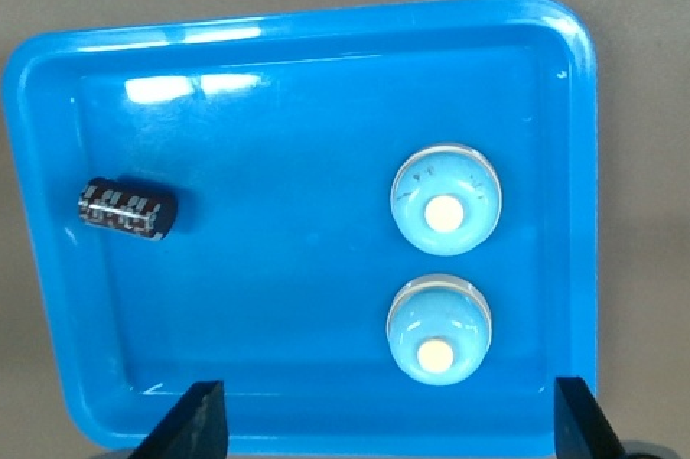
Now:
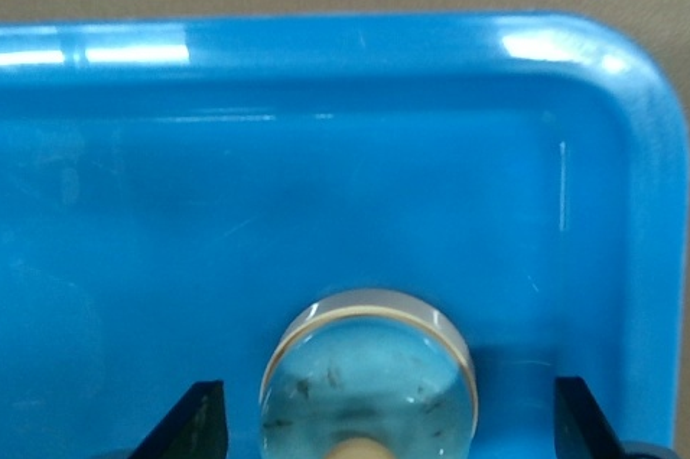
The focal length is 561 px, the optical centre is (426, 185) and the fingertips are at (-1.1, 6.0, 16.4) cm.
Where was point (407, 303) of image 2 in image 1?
[462, 146]
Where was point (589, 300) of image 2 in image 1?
[553, 141]
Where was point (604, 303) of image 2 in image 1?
[559, 139]
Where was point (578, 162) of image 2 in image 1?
[544, 72]
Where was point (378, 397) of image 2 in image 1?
[451, 177]
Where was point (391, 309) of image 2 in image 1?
[455, 147]
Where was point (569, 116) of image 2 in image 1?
[538, 47]
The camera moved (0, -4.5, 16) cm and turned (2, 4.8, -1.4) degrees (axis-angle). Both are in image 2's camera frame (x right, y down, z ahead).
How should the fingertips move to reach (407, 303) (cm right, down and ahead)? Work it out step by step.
In image 1: (462, 146)
Lens distortion: small
With the camera's turn undone = (462, 146) rotated by (-2, -4.8, 1.4) degrees = (416, 166)
Disparity in y = 166 - 303 = -137 px
Pixels from centre = 166 - 185 = -19 px
Depth = (focal length * move down - pixels from centre * move ahead) / disparity = (561 * (-4.5) - (-19) * 16) / (-137) = (-2524.5 - (-304)) / (-137) = -2220.5 / (-137) = 16.2 cm
Right of the camera = (x - centre x) * depth / focal length = (407 - 426) * 16.2 / 561 = -0.5 cm
Down from the camera = (y - centre y) * depth / focal length = (303 - 185) * 16.2 / 561 = 3.4 cm
Offset = (right, down, depth) - fingertips = (-0.5, 3.4, 16.2) - (-1.1, 6.0, 16.4) = (0.6, -2.6, -0.2) cm
Is that point where the fingertips would close? no
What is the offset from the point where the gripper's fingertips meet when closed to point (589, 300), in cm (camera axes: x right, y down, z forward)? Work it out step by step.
In image 1: (553, 141)
Lens distortion: small
With the camera's turn undone = (553, 141) rotated by (-2, -4.8, 1.4) degrees = (505, 164)
Disparity in y = 164 - 300 = -136 px
Pixels from centre = 164 - 185 = -21 px
Depth = (focal length * move down - pixels from centre * move ahead) / disparity = (561 * (-4.5) - (-21) * 16) / (-136) = (-2524.5 - (-336)) / (-136) = -2188.5 / (-136) = 16.1 cm
Right of the camera = (x - centre x) * depth / focal length = (589 - 426) * 16.1 / 561 = 4.7 cm
Down from the camera = (y - centre y) * depth / focal length = (300 - 185) * 16.1 / 561 = 3.3 cm
Offset = (right, down, depth) - fingertips = (4.7, 3.3, 16.1) - (-1.1, 6.0, 16.4) = (5.8, -2.7, -0.3) cm
Is that point where the fingertips would close? no
